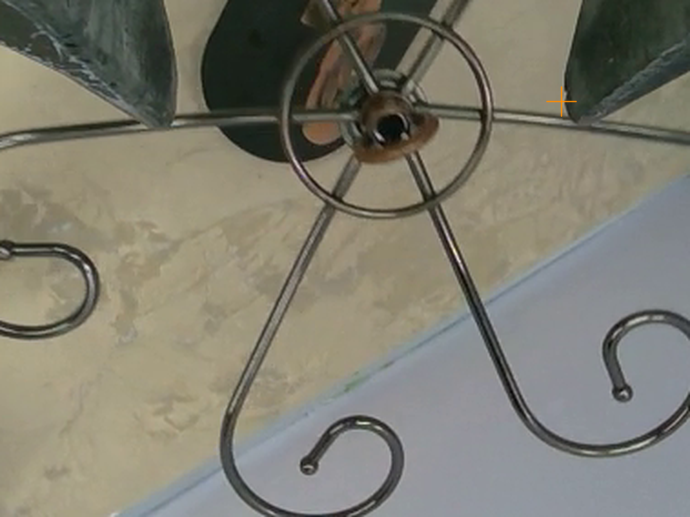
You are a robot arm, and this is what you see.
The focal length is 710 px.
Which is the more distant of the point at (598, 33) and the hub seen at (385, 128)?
hub seen at (385, 128)
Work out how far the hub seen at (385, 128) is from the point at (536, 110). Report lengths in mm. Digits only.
376
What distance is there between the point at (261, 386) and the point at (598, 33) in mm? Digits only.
517
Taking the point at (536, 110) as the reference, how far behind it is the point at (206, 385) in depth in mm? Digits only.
82
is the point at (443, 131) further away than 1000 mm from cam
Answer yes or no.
no
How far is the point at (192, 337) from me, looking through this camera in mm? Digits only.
581
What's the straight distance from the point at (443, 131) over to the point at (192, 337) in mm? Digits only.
260
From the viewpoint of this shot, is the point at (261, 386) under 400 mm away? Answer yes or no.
no
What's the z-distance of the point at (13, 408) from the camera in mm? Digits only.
597
